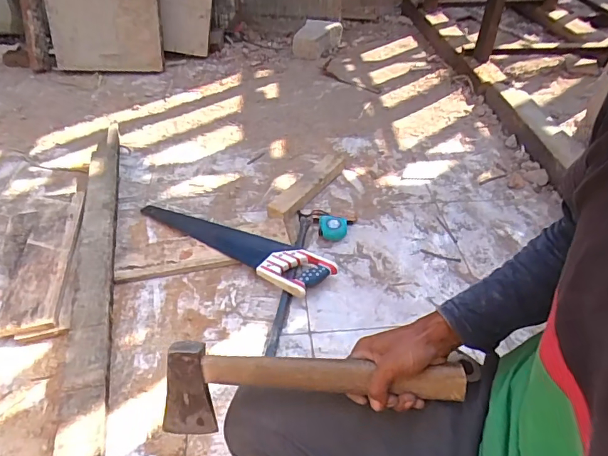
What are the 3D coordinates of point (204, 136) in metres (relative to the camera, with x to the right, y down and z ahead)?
(-0.329, -0.300, 1.474)

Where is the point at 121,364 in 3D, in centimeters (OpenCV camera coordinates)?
(-35.3, 26.5, 87.1)

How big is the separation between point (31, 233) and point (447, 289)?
0.997m

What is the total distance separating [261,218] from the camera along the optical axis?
119.8cm

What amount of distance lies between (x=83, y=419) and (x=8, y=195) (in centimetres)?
80.5

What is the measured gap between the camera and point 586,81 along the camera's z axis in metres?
1.811

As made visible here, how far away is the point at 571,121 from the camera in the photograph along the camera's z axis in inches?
63.20

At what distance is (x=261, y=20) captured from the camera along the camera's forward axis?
7.250ft

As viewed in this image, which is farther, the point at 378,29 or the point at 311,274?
the point at 378,29

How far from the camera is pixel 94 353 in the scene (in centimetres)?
82.5

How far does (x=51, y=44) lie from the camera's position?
186.1cm

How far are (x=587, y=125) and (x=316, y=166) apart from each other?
1001mm

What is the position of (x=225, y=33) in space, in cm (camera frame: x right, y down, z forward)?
(-35.0, -87.4, 201.3)

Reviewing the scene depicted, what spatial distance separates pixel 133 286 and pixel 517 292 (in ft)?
2.679

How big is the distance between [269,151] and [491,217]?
0.688m

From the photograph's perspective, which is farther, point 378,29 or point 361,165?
point 378,29

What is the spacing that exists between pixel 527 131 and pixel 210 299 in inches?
45.78

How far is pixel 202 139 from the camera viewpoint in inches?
57.72

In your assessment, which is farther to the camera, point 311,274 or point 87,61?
point 87,61

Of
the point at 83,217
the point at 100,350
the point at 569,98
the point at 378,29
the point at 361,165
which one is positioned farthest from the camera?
the point at 378,29

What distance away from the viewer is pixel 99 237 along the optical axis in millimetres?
1051

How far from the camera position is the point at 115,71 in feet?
6.118

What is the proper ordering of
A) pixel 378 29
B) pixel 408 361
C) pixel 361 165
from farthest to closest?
pixel 378 29
pixel 361 165
pixel 408 361
